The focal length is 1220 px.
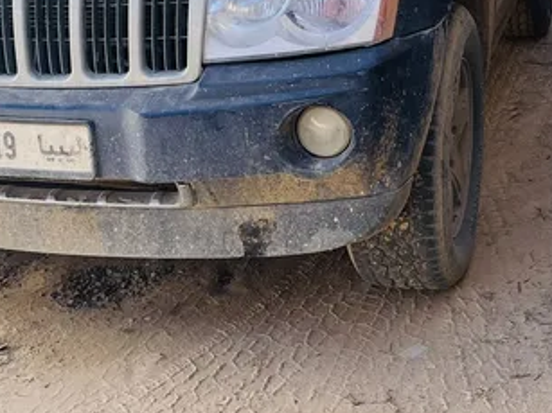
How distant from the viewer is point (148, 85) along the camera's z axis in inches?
115

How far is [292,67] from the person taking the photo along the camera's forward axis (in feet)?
9.46

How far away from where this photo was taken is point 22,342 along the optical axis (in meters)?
3.50

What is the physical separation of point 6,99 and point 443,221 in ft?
4.00

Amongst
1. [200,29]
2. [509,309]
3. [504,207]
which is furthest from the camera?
[504,207]

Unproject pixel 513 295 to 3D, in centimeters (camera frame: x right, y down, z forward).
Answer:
(70, 26, 365)

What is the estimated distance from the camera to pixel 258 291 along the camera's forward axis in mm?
3726

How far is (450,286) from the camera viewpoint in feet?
11.8

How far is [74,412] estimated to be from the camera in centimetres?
313

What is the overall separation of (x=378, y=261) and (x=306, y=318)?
0.29 metres

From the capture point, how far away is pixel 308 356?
3363mm

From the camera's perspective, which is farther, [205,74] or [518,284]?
[518,284]

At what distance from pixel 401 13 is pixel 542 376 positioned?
1.02m

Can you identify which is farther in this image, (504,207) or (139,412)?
(504,207)

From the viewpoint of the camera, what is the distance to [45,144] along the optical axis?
295 cm

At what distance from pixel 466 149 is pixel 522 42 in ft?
8.35

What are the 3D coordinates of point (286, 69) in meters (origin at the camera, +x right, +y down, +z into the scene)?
(0.03, -0.33, 2.88)

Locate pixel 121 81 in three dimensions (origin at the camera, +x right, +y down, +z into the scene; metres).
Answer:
(-0.37, -0.30, 2.92)

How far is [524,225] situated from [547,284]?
0.42 meters

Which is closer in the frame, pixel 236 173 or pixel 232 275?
pixel 236 173

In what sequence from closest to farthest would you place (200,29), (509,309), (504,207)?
1. (200,29)
2. (509,309)
3. (504,207)

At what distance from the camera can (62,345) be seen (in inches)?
136

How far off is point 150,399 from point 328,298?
73cm
